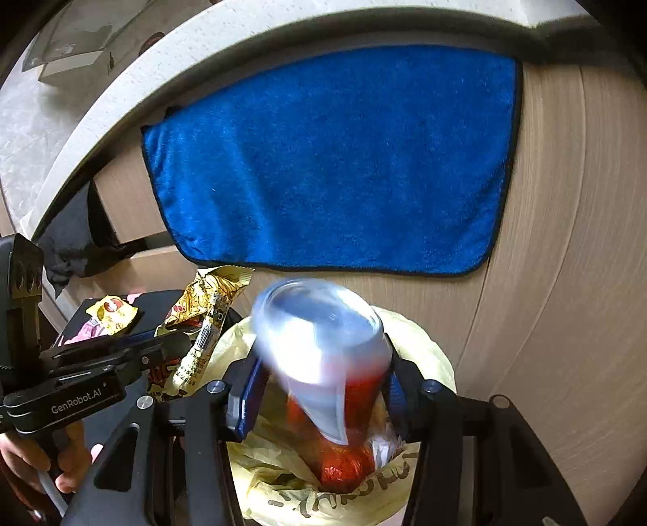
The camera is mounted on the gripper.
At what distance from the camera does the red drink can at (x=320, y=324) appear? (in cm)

About 9.2 centimetres.

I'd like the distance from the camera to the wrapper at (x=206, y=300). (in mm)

About 161 millimetres.

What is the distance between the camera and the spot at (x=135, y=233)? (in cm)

About 29.3 centimetres.

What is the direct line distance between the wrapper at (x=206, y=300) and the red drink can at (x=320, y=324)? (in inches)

About 4.2 inches.

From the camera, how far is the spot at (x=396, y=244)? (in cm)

About 22.5 centimetres.

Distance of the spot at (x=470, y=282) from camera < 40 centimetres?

Yep.

